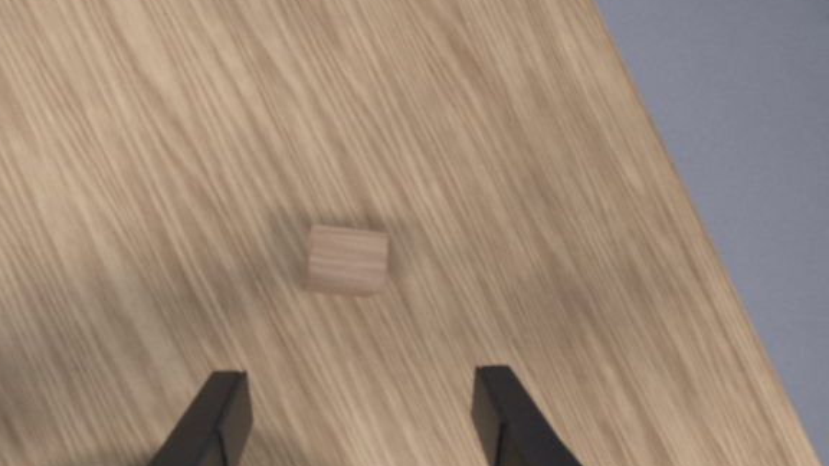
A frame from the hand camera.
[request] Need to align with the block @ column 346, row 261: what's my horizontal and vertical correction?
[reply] Left: 0.008 metres; up: 0.009 metres
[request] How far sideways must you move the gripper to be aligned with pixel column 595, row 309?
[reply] Right: 0.163 metres
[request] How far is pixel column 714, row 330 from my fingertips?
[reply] 0.323 metres
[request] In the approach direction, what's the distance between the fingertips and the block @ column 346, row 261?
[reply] 0.096 metres
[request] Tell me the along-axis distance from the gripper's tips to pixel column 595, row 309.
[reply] 0.160 metres
